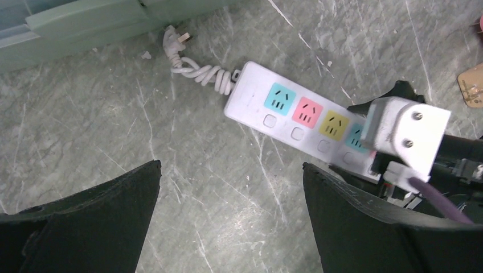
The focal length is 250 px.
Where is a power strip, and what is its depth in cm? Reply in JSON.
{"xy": [274, 105], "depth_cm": 32.6}
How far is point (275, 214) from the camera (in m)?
0.375
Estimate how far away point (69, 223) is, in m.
0.070
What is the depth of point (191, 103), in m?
0.347
